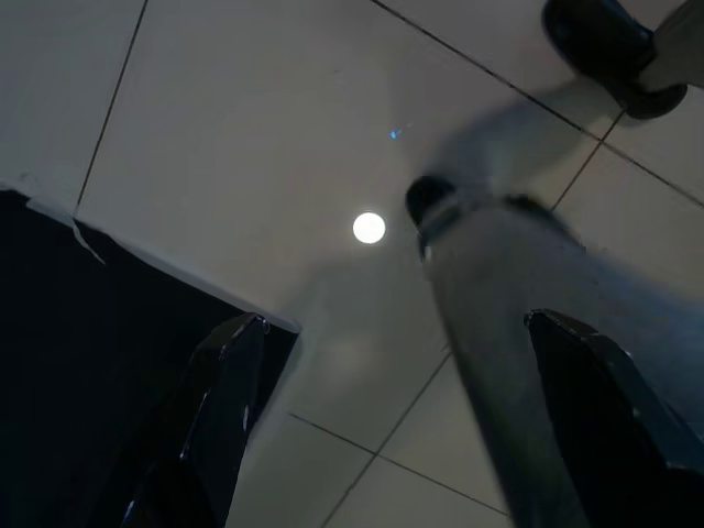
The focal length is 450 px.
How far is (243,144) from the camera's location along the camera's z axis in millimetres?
596

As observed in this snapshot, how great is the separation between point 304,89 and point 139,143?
23.6cm

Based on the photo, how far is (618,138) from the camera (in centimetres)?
58.4

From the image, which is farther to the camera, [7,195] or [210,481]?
[7,195]

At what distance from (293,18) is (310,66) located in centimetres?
5.8

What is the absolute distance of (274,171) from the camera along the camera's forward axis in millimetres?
606

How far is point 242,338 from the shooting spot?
3.75 inches

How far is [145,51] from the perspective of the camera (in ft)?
1.852

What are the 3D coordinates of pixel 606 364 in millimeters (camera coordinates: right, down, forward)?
(44, 18, 79)

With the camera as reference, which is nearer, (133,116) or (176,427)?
(176,427)

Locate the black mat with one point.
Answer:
(99,352)

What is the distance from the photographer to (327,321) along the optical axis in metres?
0.666

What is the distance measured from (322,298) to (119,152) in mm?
343

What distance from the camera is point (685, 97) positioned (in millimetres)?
574

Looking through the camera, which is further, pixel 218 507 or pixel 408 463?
pixel 408 463

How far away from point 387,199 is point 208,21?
0.315 metres

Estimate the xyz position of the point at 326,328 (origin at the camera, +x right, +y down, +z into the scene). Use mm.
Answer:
(-45, 98, 670)

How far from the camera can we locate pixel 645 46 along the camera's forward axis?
50.2 centimetres
